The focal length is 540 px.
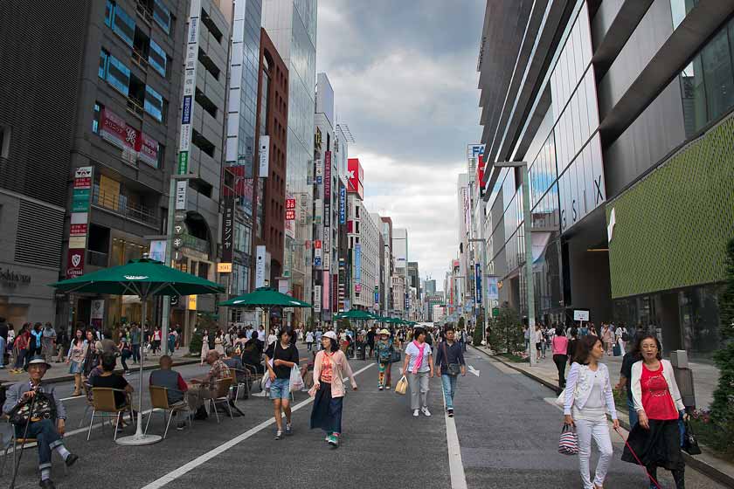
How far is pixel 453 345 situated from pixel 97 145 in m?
27.5

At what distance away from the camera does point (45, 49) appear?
27609 millimetres

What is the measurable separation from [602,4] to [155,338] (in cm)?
2979

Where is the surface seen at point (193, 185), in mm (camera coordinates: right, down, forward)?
(-14275, -4854, 44219)

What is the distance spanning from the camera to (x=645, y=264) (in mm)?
21281

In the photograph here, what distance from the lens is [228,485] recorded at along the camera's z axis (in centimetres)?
604

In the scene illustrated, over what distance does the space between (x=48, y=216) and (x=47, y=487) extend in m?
25.3

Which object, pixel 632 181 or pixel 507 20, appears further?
pixel 507 20

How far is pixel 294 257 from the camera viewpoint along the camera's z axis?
68875 mm

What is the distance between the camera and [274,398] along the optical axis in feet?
29.1

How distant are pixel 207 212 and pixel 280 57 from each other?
30.4 meters

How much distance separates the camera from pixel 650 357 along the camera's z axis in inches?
226

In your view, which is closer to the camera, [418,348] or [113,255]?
[418,348]

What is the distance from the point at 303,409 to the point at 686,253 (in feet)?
45.3

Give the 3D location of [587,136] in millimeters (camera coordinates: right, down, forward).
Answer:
(12120, -5928, 29516)

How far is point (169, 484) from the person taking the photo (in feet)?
20.1

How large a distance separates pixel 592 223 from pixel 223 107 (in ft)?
109

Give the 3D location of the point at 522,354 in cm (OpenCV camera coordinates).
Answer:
(927, 652, 3192)

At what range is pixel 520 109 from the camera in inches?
1866

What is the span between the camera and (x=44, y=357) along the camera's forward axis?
22562mm

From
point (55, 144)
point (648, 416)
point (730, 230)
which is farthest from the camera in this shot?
point (55, 144)

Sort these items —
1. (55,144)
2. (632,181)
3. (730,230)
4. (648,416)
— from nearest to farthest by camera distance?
(648,416), (730,230), (632,181), (55,144)

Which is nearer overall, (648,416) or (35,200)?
(648,416)
